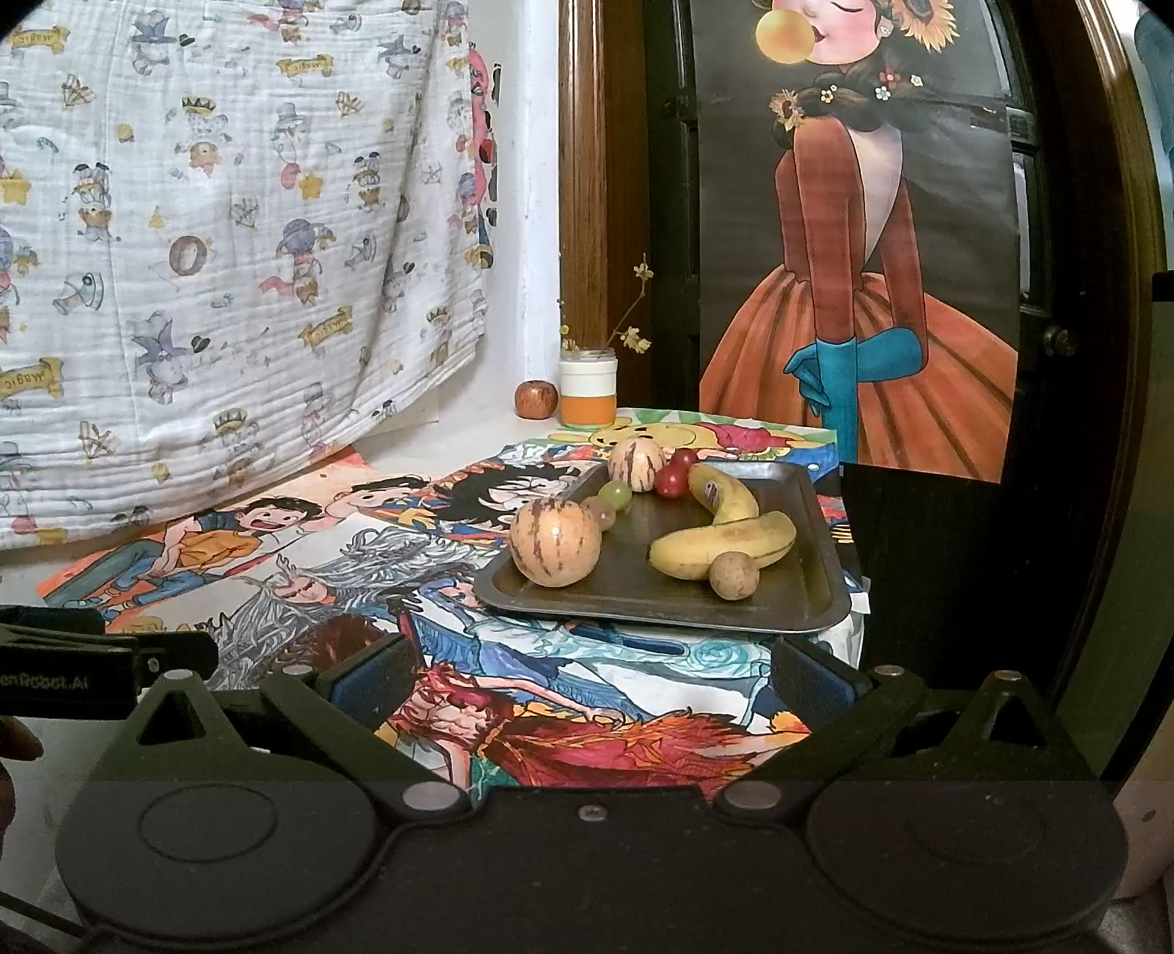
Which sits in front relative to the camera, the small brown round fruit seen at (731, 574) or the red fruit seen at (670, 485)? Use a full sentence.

Between the small brown round fruit seen at (731, 574) and the red fruit seen at (670, 485), the one that comes first in depth is the small brown round fruit.

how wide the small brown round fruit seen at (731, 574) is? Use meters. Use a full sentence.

The small brown round fruit seen at (731, 574) has a width of 0.026 m.

